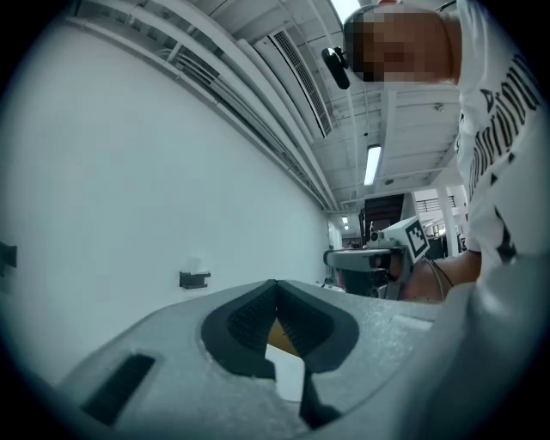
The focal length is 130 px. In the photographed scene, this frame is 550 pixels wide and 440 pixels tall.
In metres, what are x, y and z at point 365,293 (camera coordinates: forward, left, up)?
(0.188, -0.163, -0.136)

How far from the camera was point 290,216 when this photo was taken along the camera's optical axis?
6.554 ft

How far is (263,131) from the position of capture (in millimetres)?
1364

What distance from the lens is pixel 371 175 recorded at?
2.00 m

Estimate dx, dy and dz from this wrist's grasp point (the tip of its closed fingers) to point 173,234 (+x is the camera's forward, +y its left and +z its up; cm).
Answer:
(54.3, 61.7, -4.0)

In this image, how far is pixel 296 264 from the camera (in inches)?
79.70

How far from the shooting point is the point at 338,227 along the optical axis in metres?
4.85

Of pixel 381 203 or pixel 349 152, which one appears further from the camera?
pixel 381 203

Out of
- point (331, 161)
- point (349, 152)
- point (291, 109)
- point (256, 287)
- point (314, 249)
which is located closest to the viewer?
point (256, 287)

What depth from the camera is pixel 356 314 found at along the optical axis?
49mm

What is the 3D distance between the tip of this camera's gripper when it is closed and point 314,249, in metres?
2.95

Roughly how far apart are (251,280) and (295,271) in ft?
3.24

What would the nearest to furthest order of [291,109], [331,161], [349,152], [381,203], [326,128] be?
1. [291,109]
2. [326,128]
3. [349,152]
4. [331,161]
5. [381,203]

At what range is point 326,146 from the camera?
1905mm

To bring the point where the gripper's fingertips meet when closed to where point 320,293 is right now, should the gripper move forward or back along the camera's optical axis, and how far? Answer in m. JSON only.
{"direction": "back", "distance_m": 0.030}

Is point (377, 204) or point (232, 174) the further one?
point (377, 204)

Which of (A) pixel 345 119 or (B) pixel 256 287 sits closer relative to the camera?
(B) pixel 256 287

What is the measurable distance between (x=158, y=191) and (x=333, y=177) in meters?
3.04

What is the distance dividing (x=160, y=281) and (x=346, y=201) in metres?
4.05

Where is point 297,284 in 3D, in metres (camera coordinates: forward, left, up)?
(0.100, -0.019, -0.056)

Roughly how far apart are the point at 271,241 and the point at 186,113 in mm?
1501

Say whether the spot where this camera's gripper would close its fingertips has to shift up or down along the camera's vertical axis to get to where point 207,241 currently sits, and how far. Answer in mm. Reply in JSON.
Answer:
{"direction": "down", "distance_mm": 106}

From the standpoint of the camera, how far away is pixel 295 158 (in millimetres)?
1832

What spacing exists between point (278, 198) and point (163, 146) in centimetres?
140.5

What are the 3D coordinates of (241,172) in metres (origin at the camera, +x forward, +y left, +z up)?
(1.213, 0.339, 0.455)

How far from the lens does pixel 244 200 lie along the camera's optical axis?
121.5 cm

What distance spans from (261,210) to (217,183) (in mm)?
578
